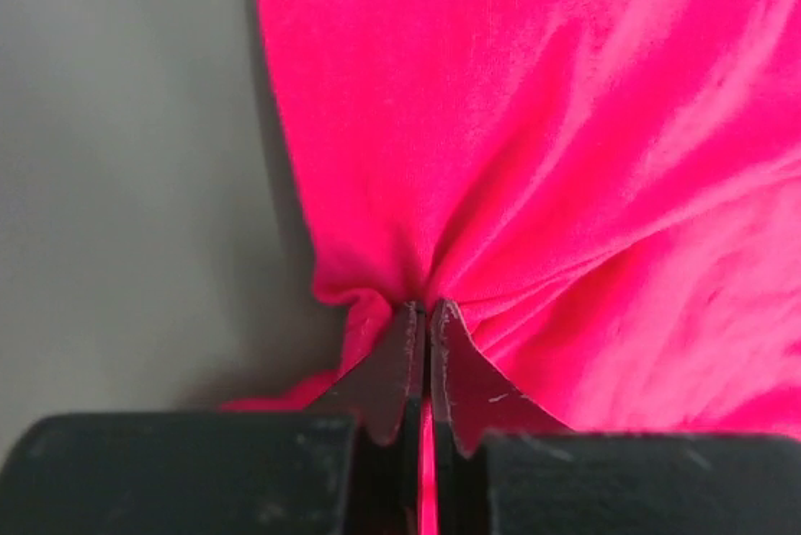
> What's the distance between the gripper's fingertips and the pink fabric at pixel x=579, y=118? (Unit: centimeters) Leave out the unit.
6.5
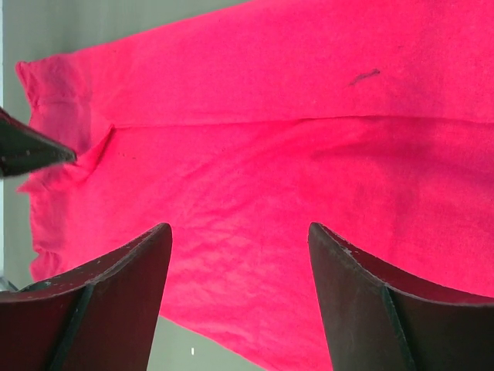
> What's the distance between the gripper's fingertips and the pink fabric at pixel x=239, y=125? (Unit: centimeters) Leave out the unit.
14.5
